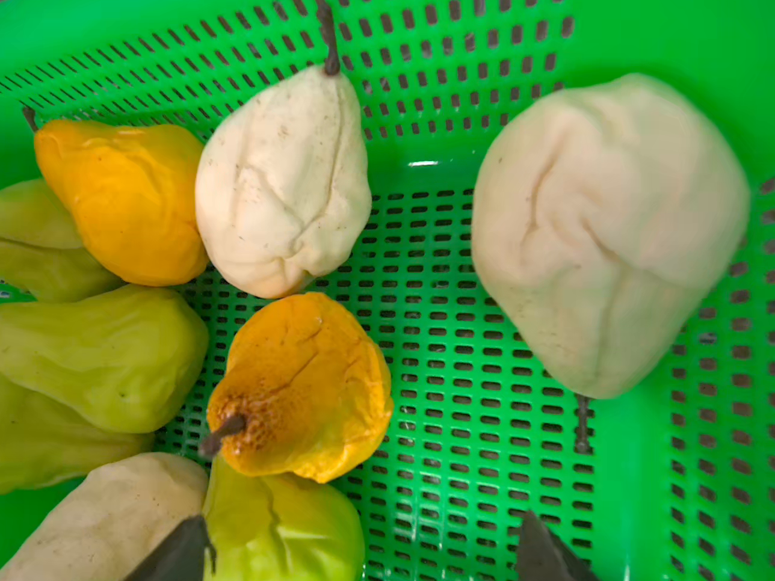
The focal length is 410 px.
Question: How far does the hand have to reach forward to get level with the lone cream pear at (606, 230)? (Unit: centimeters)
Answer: 4.3 centimeters.

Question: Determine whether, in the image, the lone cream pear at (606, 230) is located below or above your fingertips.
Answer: Above.

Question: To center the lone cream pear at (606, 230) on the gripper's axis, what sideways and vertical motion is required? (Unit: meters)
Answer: Right by 0.065 meters, up by 0.056 meters.

